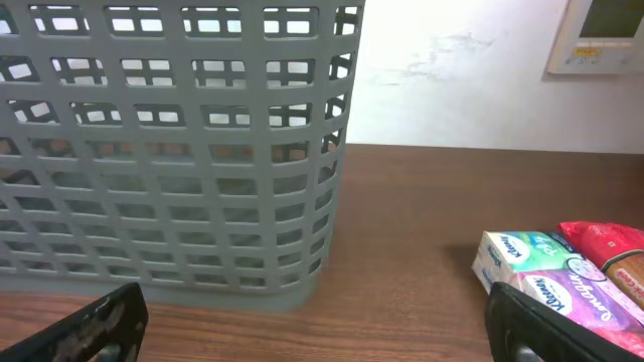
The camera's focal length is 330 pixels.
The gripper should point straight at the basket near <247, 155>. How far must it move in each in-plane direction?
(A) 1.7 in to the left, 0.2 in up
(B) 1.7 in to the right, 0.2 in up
A
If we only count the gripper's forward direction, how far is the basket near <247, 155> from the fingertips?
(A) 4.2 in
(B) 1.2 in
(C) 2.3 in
A
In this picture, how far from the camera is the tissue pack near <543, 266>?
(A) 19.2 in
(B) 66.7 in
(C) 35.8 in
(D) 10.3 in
D
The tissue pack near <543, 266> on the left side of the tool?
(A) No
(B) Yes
A
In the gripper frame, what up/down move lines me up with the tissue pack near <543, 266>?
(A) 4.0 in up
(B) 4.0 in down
B
